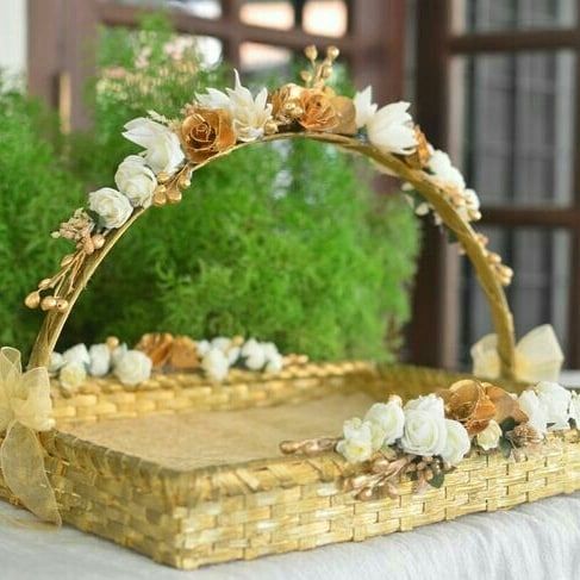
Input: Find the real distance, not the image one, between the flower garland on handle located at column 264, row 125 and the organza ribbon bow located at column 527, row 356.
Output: 0.38 m
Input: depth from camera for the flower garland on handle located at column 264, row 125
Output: 1.24 m
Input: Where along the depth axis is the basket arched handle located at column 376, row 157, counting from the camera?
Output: 1.37 m
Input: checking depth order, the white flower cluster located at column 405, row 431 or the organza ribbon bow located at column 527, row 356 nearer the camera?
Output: the white flower cluster
